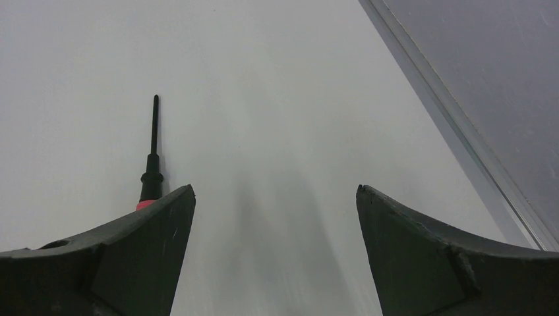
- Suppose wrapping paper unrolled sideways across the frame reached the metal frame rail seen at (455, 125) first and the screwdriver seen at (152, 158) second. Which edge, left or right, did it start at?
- Right
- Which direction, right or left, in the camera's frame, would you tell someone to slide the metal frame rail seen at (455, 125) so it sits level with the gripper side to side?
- Left
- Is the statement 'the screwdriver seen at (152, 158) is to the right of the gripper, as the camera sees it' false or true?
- False
